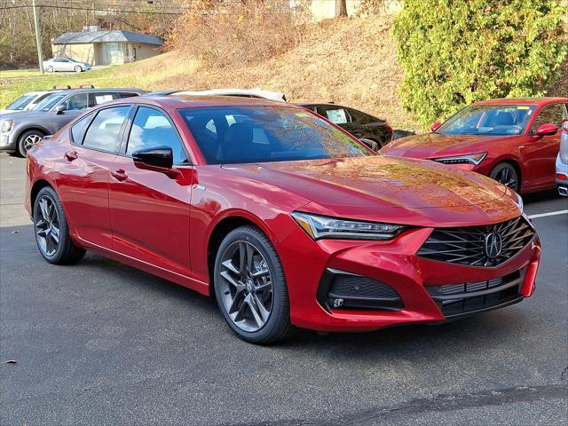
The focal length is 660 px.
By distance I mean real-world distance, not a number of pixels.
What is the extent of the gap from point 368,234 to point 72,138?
3.58m

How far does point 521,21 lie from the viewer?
13.6m

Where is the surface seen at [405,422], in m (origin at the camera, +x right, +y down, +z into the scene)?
(0.58, 0.99, 3.15)

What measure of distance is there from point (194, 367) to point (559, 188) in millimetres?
5549

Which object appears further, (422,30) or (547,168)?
(422,30)

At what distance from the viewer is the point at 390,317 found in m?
3.60

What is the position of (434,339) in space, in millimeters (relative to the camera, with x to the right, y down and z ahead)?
(952, 801, 4191)

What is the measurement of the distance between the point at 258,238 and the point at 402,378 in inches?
45.2

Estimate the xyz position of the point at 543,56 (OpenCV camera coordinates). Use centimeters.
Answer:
(533, -322, 1359)

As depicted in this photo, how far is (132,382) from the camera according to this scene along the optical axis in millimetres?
3631

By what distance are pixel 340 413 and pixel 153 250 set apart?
2169 mm

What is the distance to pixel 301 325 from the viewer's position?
3.77 meters

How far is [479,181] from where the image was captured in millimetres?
4500

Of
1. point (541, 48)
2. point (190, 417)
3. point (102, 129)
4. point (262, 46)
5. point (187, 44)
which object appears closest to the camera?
point (190, 417)

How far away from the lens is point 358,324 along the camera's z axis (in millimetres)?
3621

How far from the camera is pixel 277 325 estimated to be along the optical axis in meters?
3.92

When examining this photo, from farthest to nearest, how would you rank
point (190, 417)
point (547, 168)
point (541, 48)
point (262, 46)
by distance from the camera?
point (262, 46) → point (541, 48) → point (547, 168) → point (190, 417)

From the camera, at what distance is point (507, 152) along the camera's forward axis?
28.9ft

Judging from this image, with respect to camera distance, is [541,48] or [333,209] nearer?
[333,209]

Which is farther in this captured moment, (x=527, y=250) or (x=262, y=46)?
(x=262, y=46)

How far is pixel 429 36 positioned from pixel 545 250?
30.8 feet

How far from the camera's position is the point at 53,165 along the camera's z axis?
6.05m

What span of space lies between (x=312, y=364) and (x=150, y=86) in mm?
35657
